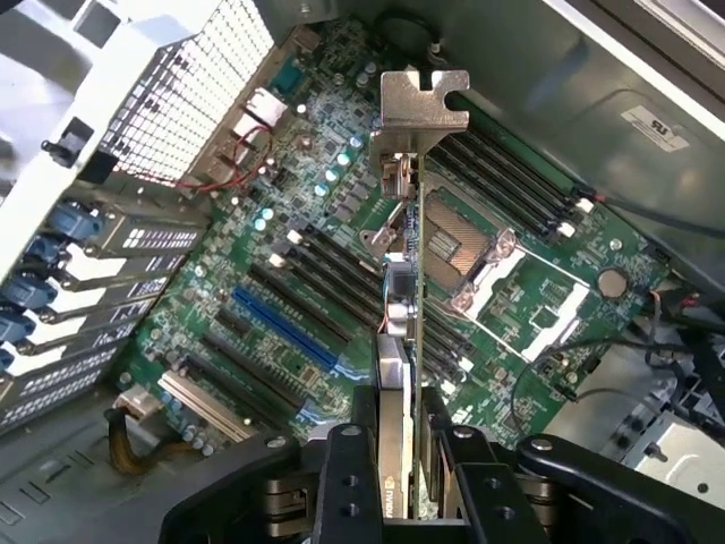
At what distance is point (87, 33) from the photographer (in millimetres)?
301

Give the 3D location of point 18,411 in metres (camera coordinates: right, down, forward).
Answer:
(-0.191, 0.075, 0.246)

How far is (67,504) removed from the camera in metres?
0.239

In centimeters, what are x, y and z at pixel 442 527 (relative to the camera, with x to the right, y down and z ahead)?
(1.4, 4.4, 7.7)

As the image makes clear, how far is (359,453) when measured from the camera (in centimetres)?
9.7

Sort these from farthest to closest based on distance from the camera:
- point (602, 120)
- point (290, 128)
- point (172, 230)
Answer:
point (290, 128) > point (172, 230) > point (602, 120)

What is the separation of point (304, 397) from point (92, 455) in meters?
0.139

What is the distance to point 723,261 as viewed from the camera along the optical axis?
0.892ft

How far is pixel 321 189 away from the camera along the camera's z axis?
31.0 centimetres

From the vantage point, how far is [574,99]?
0.228 metres

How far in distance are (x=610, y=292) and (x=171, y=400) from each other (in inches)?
12.86

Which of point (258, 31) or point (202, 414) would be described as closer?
point (258, 31)

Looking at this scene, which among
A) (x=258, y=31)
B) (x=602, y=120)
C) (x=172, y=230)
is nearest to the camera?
(x=602, y=120)

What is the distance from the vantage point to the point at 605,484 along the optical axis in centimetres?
8.7

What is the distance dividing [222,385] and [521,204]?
9.91 inches

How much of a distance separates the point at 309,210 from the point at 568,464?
255 mm

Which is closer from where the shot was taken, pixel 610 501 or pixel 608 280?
pixel 610 501

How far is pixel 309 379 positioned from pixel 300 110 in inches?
7.46

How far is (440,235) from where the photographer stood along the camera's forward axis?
31.7 cm

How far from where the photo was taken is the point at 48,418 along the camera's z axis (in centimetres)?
27.7

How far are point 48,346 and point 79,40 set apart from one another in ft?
0.794

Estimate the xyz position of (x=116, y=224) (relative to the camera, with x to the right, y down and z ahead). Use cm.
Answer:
(-11.9, -2.5, 21.4)

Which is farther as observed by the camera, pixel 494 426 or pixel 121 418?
pixel 494 426
